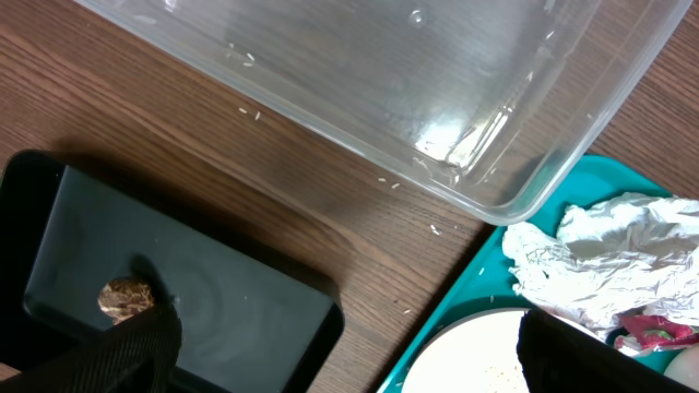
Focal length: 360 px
The gripper tips — how far from the teal tray near <601, 179>? A rough figure will do. Tell me briefly.
Answer: I estimate 0.26 m.
